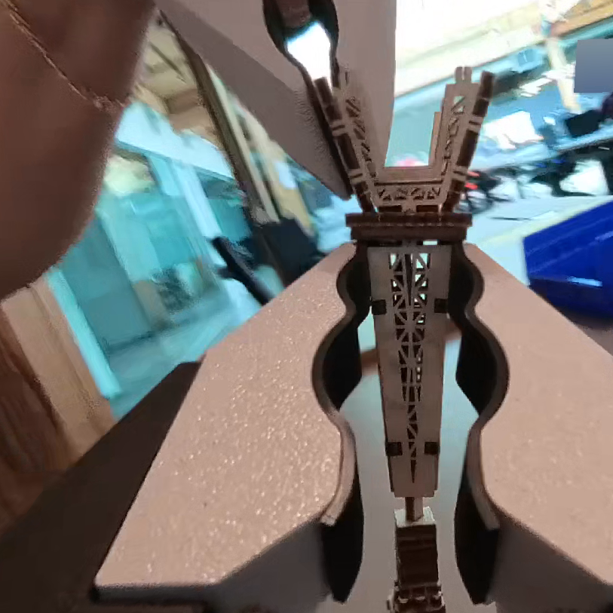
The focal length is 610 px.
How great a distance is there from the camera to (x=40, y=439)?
0.88 meters

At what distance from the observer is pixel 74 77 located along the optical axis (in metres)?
0.30

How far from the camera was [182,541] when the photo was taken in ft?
0.23

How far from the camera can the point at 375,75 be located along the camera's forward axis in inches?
5.40

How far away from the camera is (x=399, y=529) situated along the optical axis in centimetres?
14.2

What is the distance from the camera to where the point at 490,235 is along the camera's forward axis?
1.61 meters

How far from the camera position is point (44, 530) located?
0.246 ft
